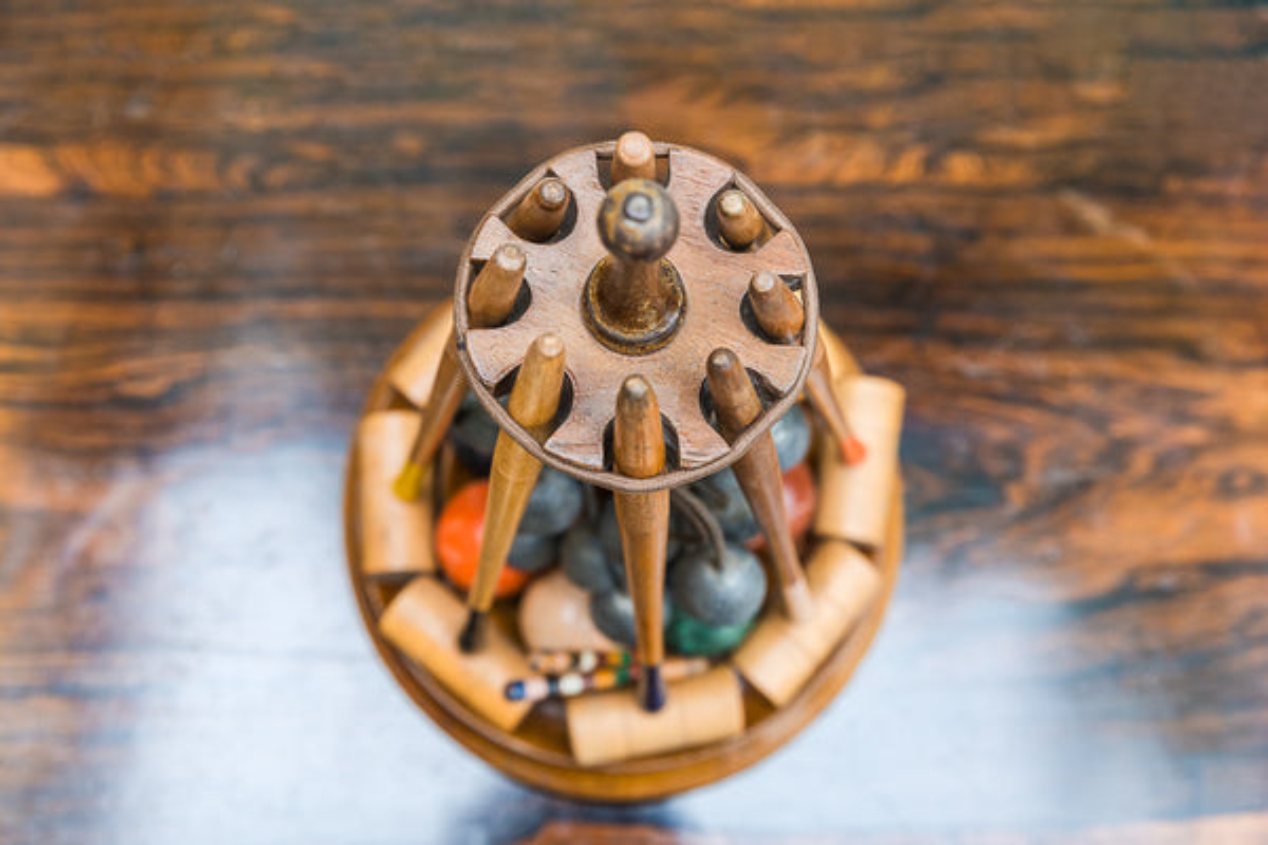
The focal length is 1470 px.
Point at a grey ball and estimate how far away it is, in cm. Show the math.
Pixel: (719, 586)
Edges: (670, 579), (766, 590)
Apparent size = √((766 − 670)² + (590 − 579)²) = 97 px
Actual size ≈ 2.9 cm
Depth = focal length × actual size / apparent size = 1470 × 2.9 / 97 = 43.9 cm
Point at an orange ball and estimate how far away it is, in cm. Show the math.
Pixel: (468, 541)
Edges: (453, 499), (497, 596)
Apparent size = √((497 − 453)² + (596 − 499)²) = 107 px
Actual size ≈ 3.4 cm
Depth = focal length × actual size / apparent size = 1470 × 3.4 / 107 = 46.7 cm
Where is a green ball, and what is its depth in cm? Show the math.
Pixel: (702, 636)
Edges: (666, 632), (744, 636)
Apparent size = √((744 − 666)² + (636 − 632)²) = 78 px
Actual size ≈ 2.5 cm
Depth = focal length × actual size / apparent size = 1470 × 2.5 / 78 = 47.1 cm
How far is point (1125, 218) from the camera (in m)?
0.622
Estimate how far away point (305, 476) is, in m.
0.590
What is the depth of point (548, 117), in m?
0.635
